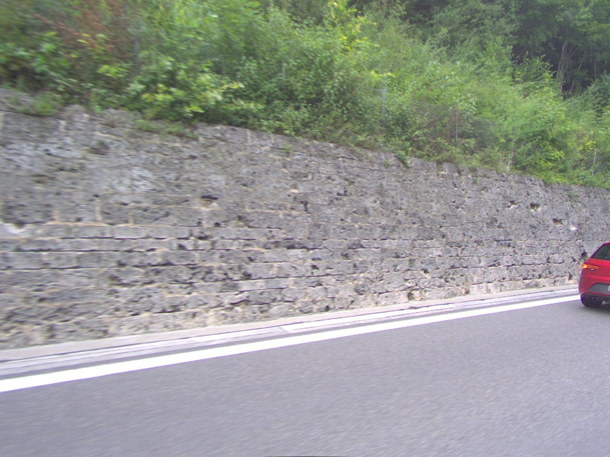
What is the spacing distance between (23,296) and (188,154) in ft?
9.34

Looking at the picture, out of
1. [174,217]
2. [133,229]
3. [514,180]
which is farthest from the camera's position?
[514,180]

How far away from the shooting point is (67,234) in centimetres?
491

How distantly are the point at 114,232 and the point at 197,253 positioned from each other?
1.15 metres

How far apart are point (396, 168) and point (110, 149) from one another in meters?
5.64

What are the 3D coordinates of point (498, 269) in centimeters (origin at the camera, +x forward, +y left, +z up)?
(937, -486, -100)

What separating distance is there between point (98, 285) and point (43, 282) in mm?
593

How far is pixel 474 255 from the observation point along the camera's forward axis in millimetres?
8996

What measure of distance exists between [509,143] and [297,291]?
8.62 meters

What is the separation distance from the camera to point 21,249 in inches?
180

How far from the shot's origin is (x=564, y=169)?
13.2m

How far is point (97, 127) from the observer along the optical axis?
5.36 meters

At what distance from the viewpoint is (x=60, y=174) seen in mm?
5009

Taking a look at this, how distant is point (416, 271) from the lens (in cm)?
789

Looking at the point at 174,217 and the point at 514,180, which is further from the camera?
the point at 514,180

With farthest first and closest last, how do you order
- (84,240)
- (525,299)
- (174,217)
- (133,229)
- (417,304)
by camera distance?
1. (525,299)
2. (417,304)
3. (174,217)
4. (133,229)
5. (84,240)

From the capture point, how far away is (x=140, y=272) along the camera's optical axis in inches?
206

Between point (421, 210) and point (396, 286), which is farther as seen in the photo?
point (421, 210)

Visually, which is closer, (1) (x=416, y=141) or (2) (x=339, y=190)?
(2) (x=339, y=190)

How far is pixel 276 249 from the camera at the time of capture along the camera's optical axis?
20.8ft

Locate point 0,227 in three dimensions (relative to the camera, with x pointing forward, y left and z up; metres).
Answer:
(4.56, 3.66, 0.01)

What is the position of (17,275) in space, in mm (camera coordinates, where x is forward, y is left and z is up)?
(4557, 3464, -546)

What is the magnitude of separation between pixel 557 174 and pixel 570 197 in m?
0.89
